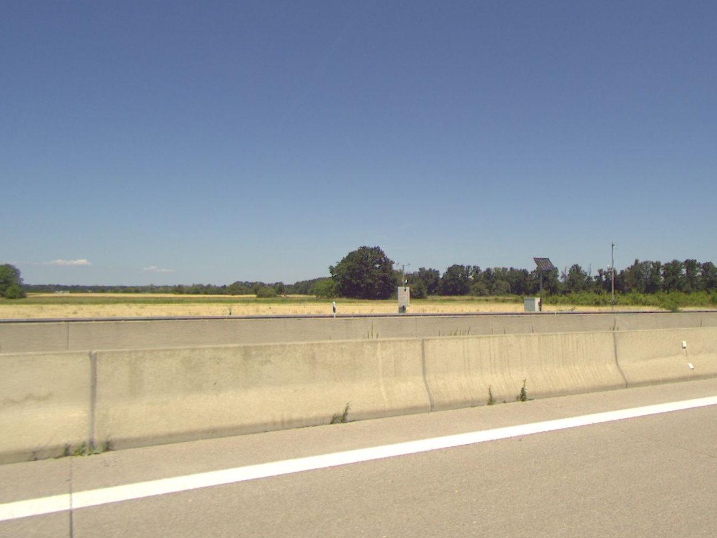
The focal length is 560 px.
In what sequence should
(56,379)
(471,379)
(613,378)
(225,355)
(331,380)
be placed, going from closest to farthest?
(56,379) → (225,355) → (331,380) → (471,379) → (613,378)

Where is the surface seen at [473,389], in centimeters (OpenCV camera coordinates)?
(144, 145, 693)

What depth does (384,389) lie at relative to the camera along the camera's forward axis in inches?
254

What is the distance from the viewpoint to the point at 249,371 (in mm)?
5853

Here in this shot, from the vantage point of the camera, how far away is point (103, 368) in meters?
5.28

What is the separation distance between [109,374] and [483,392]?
4.18 m

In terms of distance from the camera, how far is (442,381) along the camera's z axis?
22.0 ft

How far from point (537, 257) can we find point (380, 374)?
31.1m

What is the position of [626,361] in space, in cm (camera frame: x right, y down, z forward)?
(416, 138, 840)

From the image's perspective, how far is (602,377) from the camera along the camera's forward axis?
7980 mm

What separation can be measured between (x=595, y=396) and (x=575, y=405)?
637 millimetres

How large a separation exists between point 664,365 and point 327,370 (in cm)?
589

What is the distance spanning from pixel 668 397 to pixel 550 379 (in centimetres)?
152

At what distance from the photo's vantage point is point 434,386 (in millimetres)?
6752

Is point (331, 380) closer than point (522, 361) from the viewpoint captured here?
Yes

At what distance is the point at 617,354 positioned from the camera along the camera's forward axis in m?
8.38

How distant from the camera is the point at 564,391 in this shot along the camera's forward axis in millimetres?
7538

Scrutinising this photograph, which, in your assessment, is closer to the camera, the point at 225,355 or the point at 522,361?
the point at 225,355

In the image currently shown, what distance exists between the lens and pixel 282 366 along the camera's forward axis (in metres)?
6.04

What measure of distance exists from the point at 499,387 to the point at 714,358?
4968 millimetres

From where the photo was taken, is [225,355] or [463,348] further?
[463,348]

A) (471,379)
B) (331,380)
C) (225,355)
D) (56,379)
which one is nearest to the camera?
(56,379)

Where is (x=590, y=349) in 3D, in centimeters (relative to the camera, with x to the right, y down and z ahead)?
(345, 115, 812)
